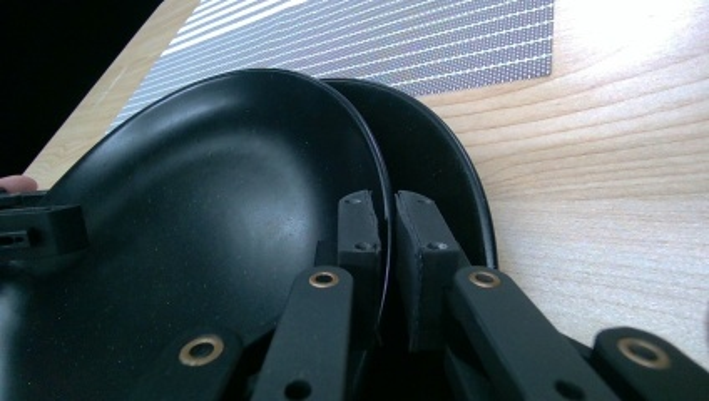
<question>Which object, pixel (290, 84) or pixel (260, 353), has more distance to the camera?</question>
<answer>pixel (290, 84)</answer>
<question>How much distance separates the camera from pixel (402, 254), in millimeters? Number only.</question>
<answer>87</answer>
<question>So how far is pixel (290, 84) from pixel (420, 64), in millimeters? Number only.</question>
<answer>83</answer>
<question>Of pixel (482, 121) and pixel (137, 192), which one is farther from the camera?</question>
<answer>pixel (137, 192)</answer>
